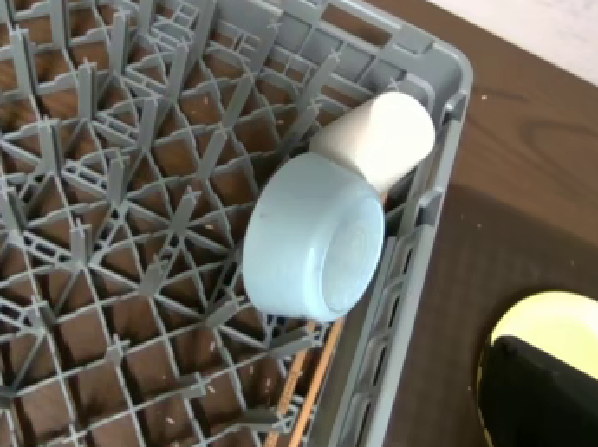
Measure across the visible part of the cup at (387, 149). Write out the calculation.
True size ≈ 6.2 cm
Endpoints: (350, 112), (409, 171)
Size in pixels = √((409 - 350)² + (171 - 112)²) = 83 px
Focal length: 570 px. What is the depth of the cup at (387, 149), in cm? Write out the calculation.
Distance = focal length × true size / size in pixels = 570 × 6.2 / 83 = 42.6 cm
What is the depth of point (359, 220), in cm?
36.9
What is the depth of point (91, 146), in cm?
46.4
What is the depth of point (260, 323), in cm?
43.0
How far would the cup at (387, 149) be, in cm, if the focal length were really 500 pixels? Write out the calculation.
Distance = focal length × true size / size in pixels = 500 × 6.2 / 83 = 37.3 cm
